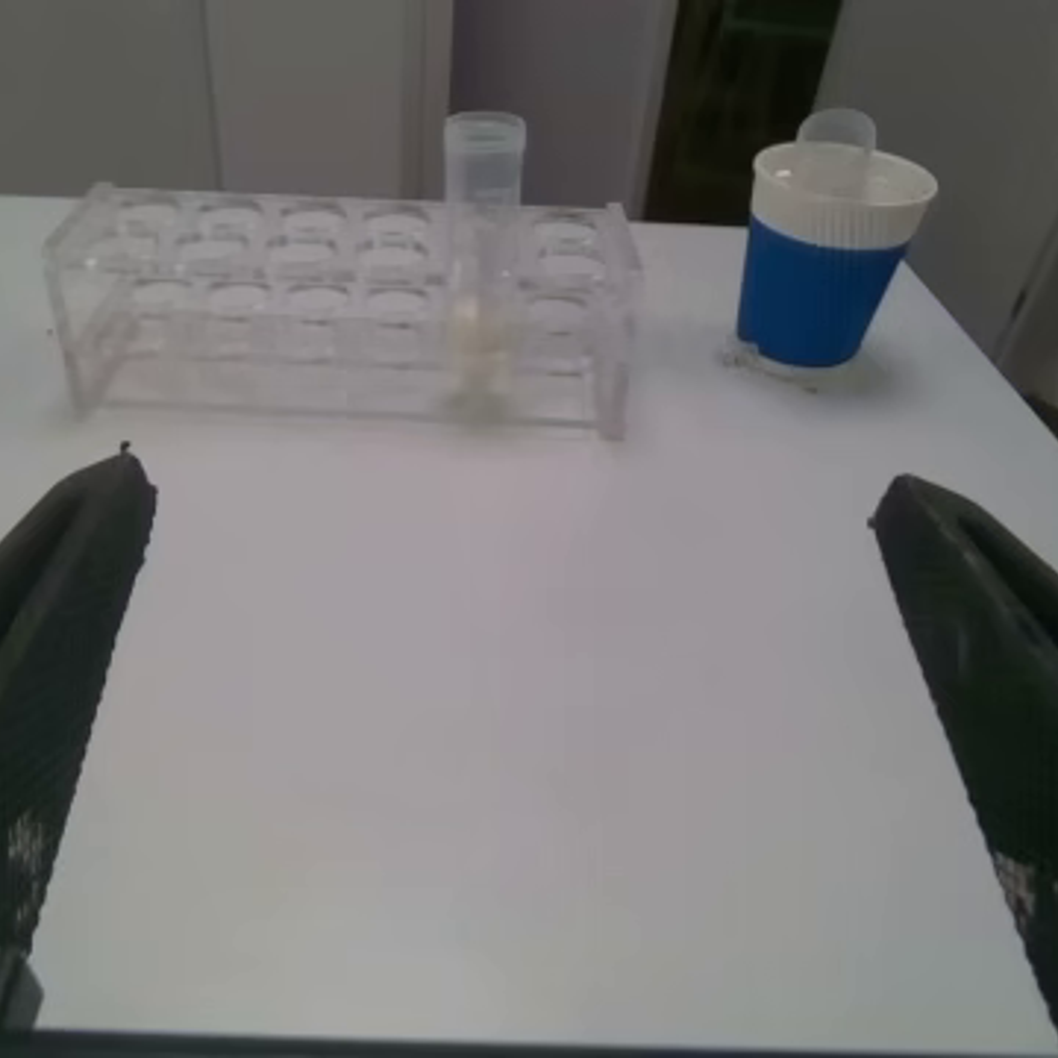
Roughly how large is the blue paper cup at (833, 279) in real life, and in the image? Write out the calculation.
Physical size ≈ 9.8 cm
Opposite edges: (823, 367), (849, 146)
Size in pixels = √((849 − 823)² + (367 − 146)²) = 223 px
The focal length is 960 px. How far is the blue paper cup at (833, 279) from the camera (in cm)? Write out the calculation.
Distance = focal length × physical size ÷ size in pixels = 960 × 9.8 ÷ 223 = 42.2 cm
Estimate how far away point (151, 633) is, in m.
0.319
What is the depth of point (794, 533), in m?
0.368
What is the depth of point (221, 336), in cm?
40.1
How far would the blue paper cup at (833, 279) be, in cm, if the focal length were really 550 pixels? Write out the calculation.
Distance = focal length × physical size ÷ size in pixels = 550 × 9.8 ÷ 223 = 24.2 cm
